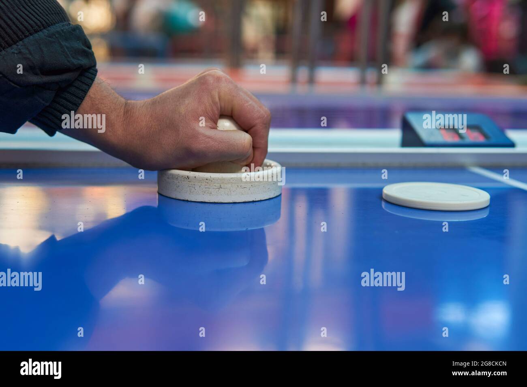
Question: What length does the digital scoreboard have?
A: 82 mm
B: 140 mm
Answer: B

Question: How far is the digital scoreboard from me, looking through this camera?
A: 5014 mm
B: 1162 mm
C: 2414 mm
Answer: B

